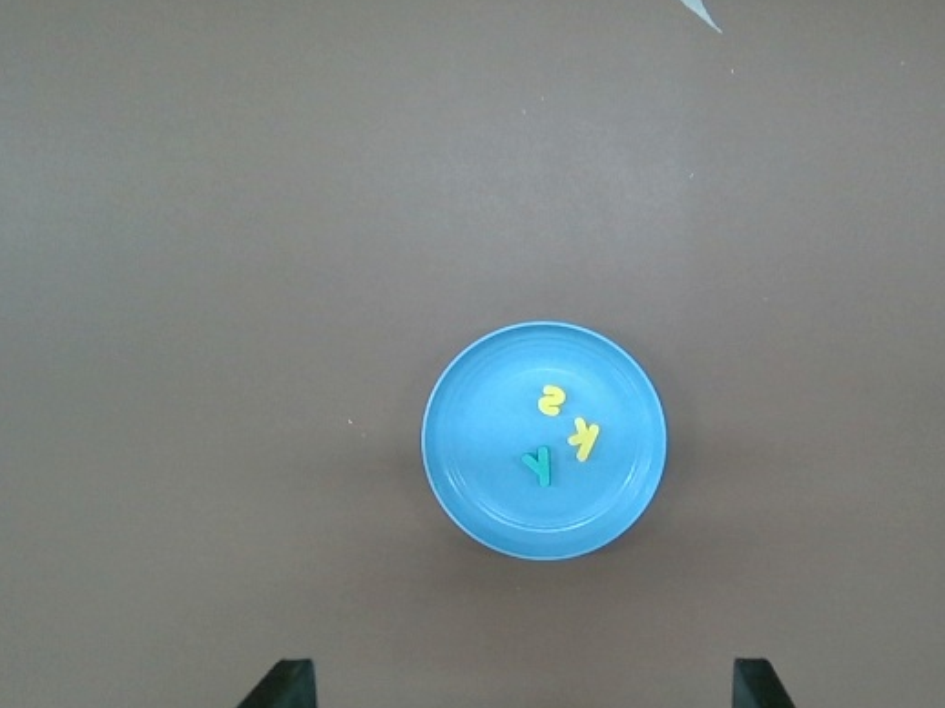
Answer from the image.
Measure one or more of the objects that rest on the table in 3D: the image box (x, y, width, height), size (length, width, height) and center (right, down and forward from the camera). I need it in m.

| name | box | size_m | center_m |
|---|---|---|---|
| blue plate | [421, 321, 245, 239] | [0.193, 0.190, 0.023] | [0.059, 0.072, 0.581] |

